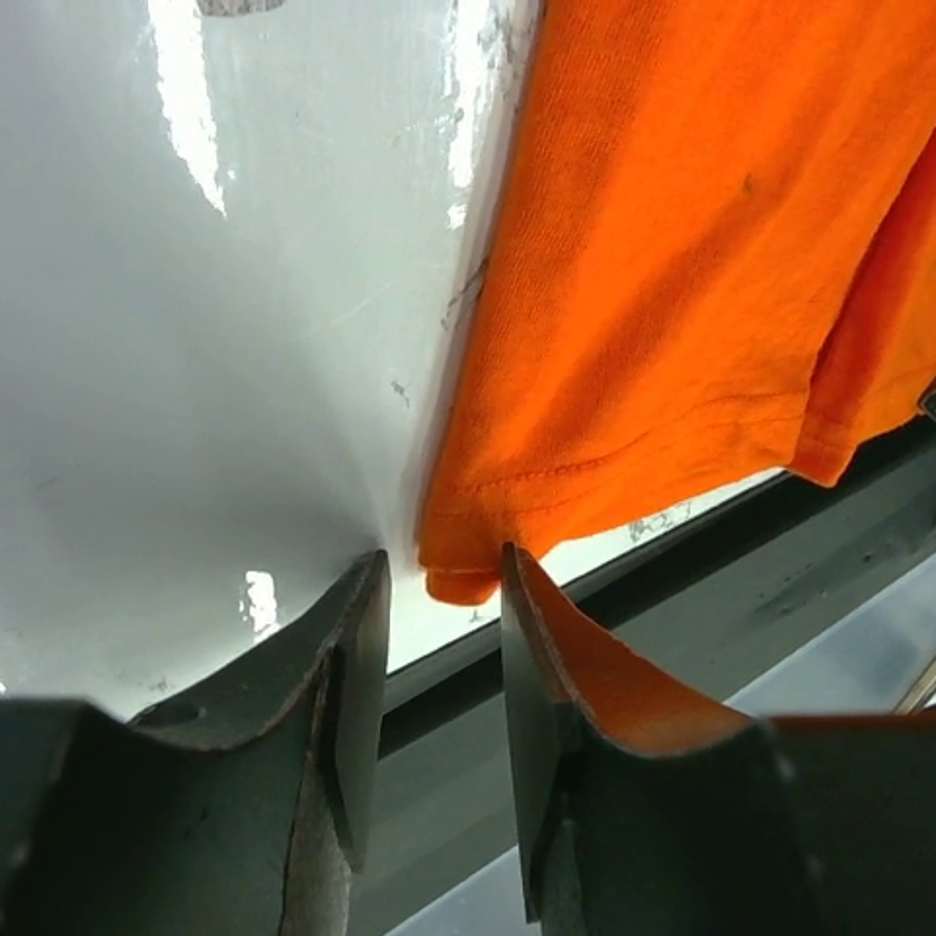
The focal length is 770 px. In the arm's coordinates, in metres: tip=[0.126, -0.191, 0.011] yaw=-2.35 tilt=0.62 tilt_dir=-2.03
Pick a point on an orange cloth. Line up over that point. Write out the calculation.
Orange cloth: pixel (780, 205)
Spot straight below the gripper: (437, 564)
Gap right in the picture ≈ 0.077 m
Gap up in the picture ≈ 0.056 m
Picture right, in the arm's axes = (cos(yaw), sin(yaw)) = (cos(-2.35), sin(-2.35)) = (-0.703, -0.711)
Picture up, in the arm's axes = (-sin(yaw), cos(yaw)) = (0.711, -0.703)
Move = gap right × picture right + gap up × picture up = 0.077 × (-0.703, -0.711) + 0.056 × (0.711, -0.703) = (-0.014, -0.094) m
Target = tip + move = (0.126, -0.191) + (-0.014, -0.094) = (0.112, -0.285) m
Distance to move = √((-0.014)² + (-0.094)²) = 0.095 m
Already lined up (within 0.02 m)? 0.095 ≥ 0.02, so no
